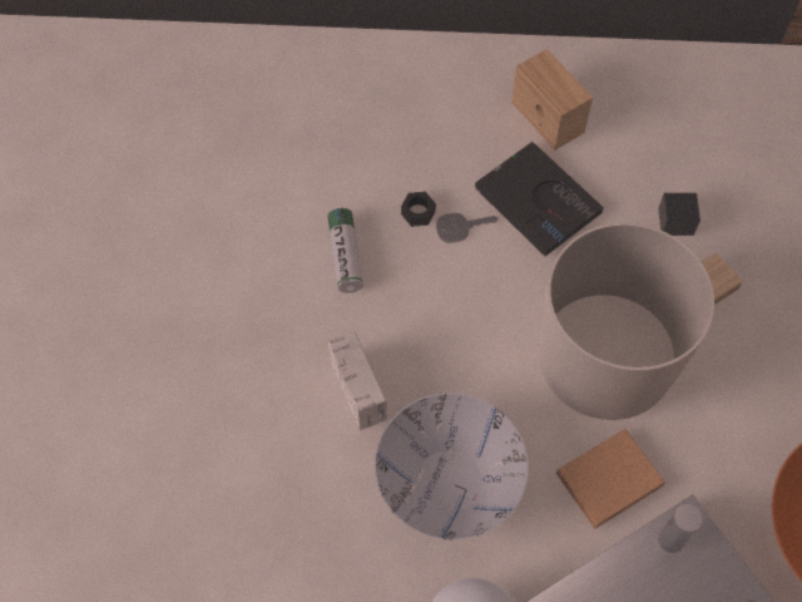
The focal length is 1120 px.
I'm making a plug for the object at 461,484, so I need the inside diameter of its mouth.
0.109 m.

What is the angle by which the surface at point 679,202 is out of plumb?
90°.

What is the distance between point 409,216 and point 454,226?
0.039 m.

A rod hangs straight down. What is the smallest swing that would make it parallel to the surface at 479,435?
39°.

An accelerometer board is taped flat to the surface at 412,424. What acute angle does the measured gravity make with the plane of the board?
38°.

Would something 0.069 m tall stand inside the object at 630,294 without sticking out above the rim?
Yes.

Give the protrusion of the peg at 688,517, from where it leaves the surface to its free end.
0.056 m.

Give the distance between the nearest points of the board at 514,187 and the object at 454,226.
0.005 m.

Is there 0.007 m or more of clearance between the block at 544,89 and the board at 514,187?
Yes.

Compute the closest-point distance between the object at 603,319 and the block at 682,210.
0.068 m.

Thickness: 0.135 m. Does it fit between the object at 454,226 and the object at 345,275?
No.

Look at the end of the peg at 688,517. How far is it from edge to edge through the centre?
0.019 m.

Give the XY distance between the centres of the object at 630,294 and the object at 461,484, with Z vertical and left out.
0.163 m.

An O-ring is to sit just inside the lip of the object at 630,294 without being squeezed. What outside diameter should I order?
0.113 m.

